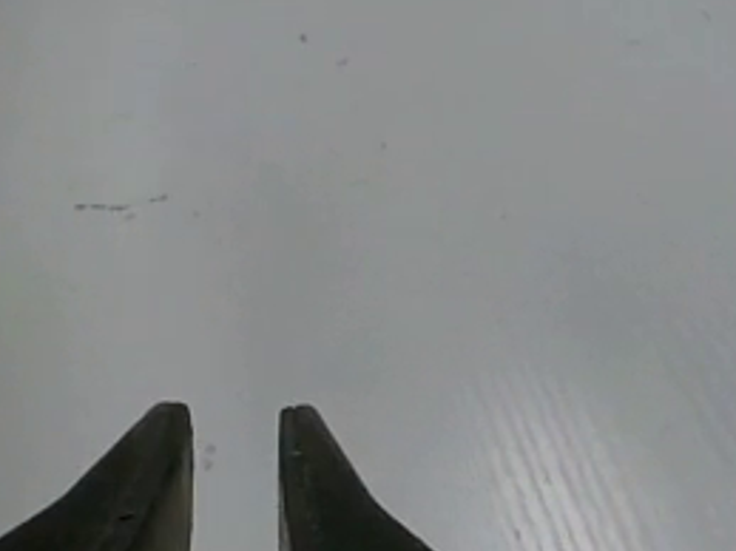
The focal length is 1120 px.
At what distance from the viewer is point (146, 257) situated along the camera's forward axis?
410 mm

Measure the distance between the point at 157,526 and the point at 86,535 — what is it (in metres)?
0.011

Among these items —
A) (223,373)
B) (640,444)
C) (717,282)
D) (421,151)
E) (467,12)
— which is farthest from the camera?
(467,12)

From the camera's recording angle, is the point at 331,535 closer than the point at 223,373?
Yes

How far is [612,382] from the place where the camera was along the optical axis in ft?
1.091

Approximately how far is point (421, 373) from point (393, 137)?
10.2 centimetres

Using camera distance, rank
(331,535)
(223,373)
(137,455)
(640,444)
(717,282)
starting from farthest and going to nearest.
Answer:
1. (223,373)
2. (717,282)
3. (640,444)
4. (137,455)
5. (331,535)

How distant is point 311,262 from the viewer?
388 millimetres

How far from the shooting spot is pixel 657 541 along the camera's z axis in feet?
0.993

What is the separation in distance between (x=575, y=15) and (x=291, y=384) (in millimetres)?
178

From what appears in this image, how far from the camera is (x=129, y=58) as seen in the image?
480mm

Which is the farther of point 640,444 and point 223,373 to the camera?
point 223,373

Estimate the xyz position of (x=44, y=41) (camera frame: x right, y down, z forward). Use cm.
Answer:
(-15.0, -10.8, 50.5)

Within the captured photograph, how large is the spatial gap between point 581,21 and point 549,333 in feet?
0.449

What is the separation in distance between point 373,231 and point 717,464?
139 millimetres

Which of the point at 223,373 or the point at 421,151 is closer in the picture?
the point at 223,373

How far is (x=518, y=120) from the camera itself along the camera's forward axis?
0.401 metres

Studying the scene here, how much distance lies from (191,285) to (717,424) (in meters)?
0.182

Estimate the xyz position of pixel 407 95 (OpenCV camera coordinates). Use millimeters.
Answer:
(14, -68, 423)

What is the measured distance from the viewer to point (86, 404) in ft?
1.238

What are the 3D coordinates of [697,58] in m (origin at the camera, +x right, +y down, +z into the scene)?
(0.113, -0.075, 0.397)

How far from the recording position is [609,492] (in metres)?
0.314

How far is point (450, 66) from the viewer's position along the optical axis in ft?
1.399
